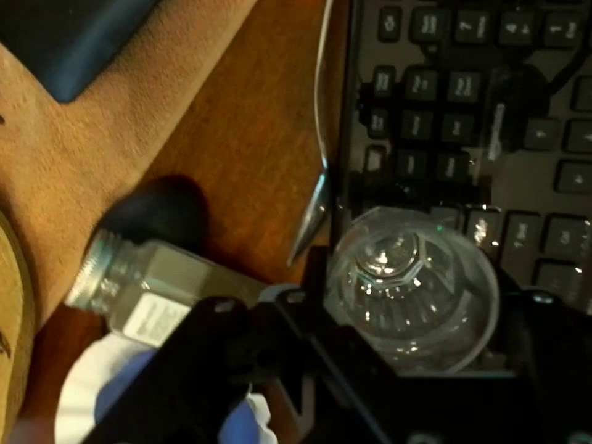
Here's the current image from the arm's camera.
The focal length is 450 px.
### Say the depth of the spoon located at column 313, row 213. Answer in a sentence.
From the viewpoint of this photo, the spoon located at column 313, row 213 is 24.6 cm away.

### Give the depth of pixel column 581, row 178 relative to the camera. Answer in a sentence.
From the viewpoint of this photo, pixel column 581, row 178 is 21.0 cm away.

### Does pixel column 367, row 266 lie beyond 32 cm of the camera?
nope

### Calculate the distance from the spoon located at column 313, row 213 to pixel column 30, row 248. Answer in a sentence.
The real-world distance between the spoon located at column 313, row 213 and pixel column 30, row 248 is approximately 21.2 cm.

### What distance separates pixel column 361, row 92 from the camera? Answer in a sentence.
From the lens, pixel column 361, row 92 is about 22.2 cm away.

